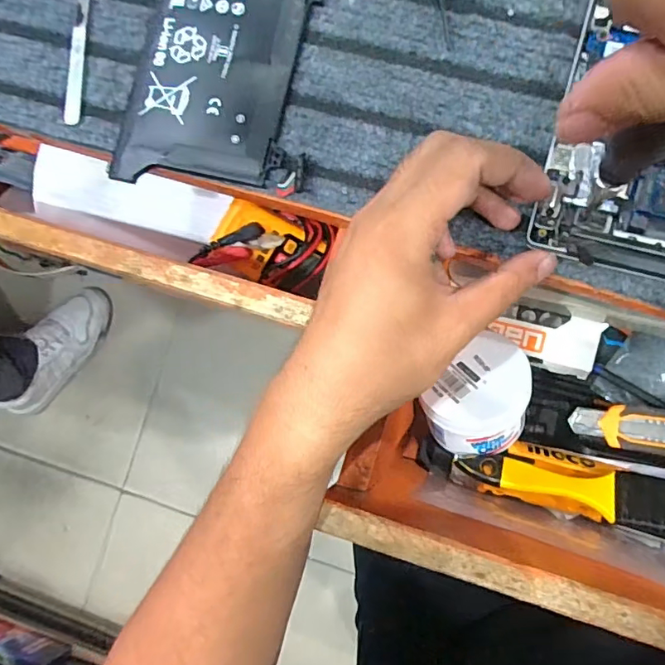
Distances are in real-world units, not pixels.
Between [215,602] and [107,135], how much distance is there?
0.866 feet

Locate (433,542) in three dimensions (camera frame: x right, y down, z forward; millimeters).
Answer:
(54, 109, 257)

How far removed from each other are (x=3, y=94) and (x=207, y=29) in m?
0.13

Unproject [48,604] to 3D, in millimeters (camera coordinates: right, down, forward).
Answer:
(-571, 563, 1136)

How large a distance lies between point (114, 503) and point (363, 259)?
111.9cm

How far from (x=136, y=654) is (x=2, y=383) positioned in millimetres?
947

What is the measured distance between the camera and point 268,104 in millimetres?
296

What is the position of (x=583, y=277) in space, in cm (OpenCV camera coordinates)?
(12.8, -2.8, 24.7)

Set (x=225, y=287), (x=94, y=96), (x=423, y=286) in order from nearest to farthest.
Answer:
1. (x=423, y=286)
2. (x=225, y=287)
3. (x=94, y=96)

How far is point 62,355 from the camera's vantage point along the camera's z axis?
116.5cm

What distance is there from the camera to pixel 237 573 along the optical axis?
249 mm

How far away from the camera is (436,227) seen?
0.663 feet

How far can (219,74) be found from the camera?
0.993ft

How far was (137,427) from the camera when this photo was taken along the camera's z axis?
46.66 inches

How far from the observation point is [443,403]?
0.33 meters

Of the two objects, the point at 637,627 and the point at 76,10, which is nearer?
the point at 637,627

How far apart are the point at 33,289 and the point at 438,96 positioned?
1188 millimetres

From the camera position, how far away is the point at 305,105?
0.29 m

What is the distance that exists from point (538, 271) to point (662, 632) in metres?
0.18

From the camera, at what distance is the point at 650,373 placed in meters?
0.36

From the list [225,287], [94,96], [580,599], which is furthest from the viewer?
[94,96]

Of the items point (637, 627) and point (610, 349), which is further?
point (610, 349)

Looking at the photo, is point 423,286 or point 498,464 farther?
point 498,464
